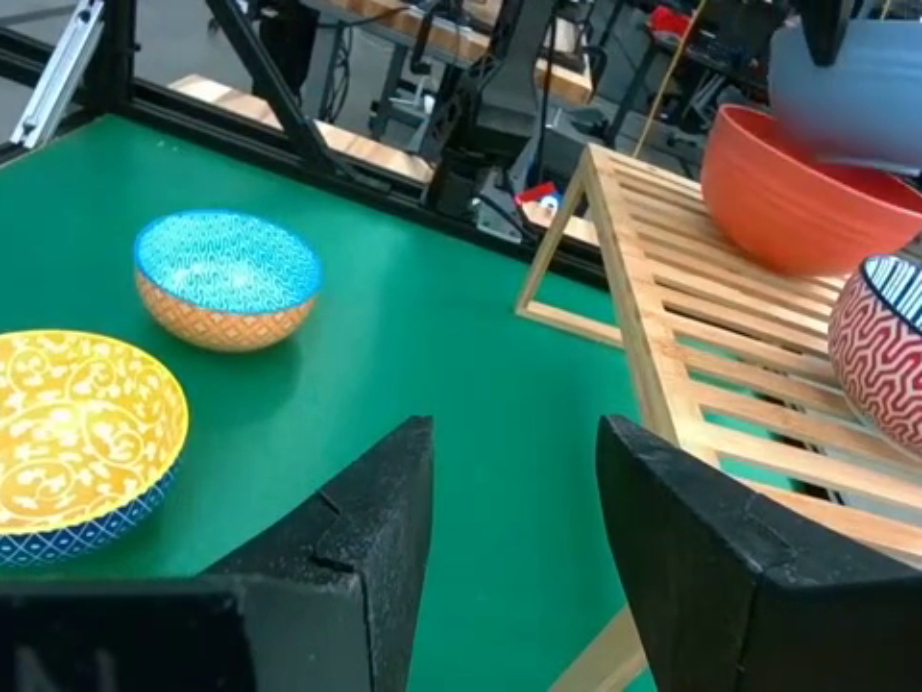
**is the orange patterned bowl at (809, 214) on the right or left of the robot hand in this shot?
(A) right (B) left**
A

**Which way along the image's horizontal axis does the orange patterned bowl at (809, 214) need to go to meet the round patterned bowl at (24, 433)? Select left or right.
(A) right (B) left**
B

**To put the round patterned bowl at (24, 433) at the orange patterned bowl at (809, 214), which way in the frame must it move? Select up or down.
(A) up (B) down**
A

